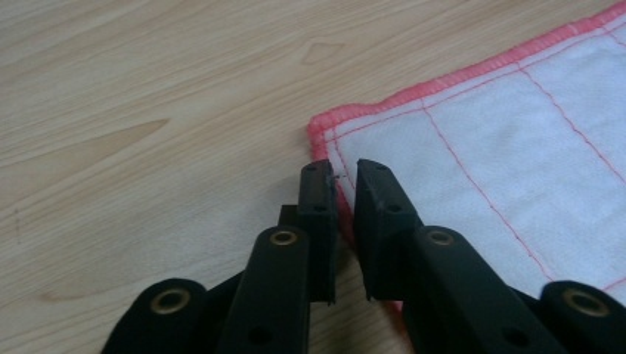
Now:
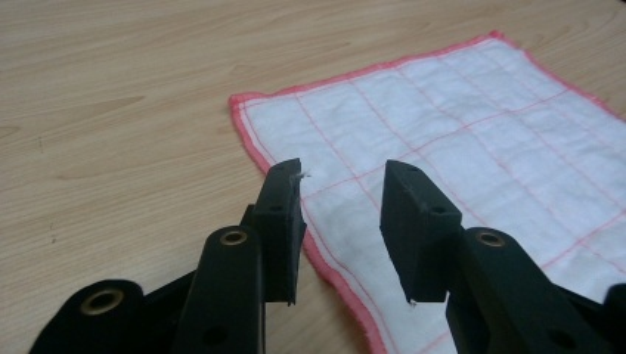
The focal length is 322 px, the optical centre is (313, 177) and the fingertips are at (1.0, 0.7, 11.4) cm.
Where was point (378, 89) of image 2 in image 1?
[580, 83]
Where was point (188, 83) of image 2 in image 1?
[236, 87]
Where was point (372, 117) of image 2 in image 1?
[581, 151]
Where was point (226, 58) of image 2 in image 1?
[294, 30]
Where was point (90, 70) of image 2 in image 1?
[88, 70]
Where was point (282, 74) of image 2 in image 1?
[393, 59]
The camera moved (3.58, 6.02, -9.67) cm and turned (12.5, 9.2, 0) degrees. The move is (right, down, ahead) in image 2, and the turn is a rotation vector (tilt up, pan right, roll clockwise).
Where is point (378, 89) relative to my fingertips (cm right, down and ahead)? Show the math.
In image 1: (580, 83)
Lens distortion: small
With the camera's turn undone = (580, 83) rotated by (-12.5, -9.2, 0) degrees = (495, 162)
Shift in x = 495 - 378 = 117 px
Pixels from centre = 495 - 313 = 182 px
Depth = (focal length * move right - pixels from centre * move ahead) / shift = (322 * 3.58 - 182 * (-9.67)) / 117 = (1152.76 - (-1759.94)) / 117 = 2912.7 / 117 = 24.9 cm
Right of the camera = (x - centre x) * depth / focal length = (378 - 313) * 24.9 / 322 = 5.0 cm
Down from the camera = (y - centre y) * depth / focal length = (89 - 177) * 24.9 / 322 = -6.8 cm
Offset = (right, down, depth) - fingertips = (5.0, -6.8, 24.9) - (1.0, 0.7, 11.4) = (4.0, -7.5, 13.5) cm
Between the fingers? no
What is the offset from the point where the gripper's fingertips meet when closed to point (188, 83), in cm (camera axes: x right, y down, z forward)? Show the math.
In image 1: (236, 87)
Lens distortion: small
With the camera's turn undone = (236, 87) rotated by (-12.5, -9.2, 0) degrees = (182, 157)
Shift in y = 157 - 83 = 74 px
Pixels from centre = 157 - 177 = -20 px
Depth = (focal length * move down - pixels from centre * move ahead) / shift = (322 * 6.02 - (-20) * (-9.67)) / 74 = (1938.44 - 193.4) / 74 = 1745.04 / 74 = 23.6 cm
Right of the camera = (x - centre x) * depth / focal length = (188 - 313) * 23.6 / 322 = -9.2 cm
Down from the camera = (y - centre y) * depth / focal length = (83 - 177) * 23.6 / 322 = -6.9 cm
Offset = (right, down, depth) - fingertips = (-9.2, -6.9, 23.6) - (1.0, 0.7, 11.4) = (-10.2, -7.6, 12.2) cm
Between the fingers? no
